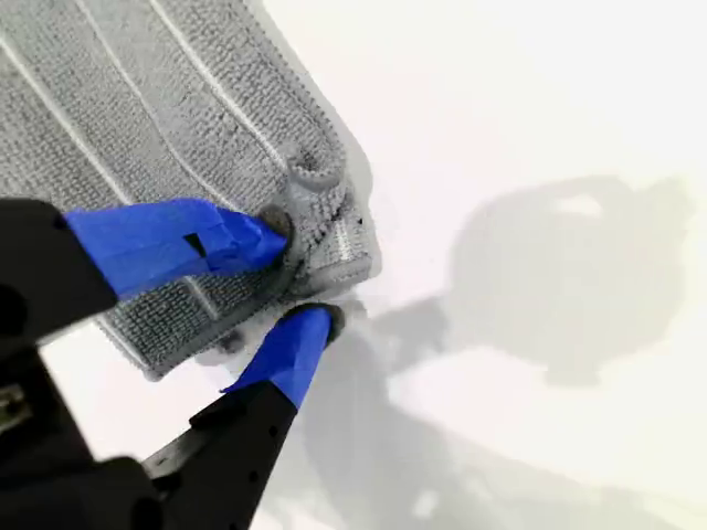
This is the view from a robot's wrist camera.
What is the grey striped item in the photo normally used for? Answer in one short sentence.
It is a towel, normally used for drying or wiping things.

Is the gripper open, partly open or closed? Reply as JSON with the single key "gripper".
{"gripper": "partly open"}

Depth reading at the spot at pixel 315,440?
18.1 centimeters

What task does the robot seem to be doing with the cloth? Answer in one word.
Folding

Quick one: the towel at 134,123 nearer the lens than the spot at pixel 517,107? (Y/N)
N

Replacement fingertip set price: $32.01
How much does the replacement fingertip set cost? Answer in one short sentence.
The replacement fingertip set costs $32.01.

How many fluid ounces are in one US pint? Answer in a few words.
16 US fluid ounces

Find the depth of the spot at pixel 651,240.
13.6 centimeters

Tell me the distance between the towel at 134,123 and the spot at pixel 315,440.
12.3 centimeters

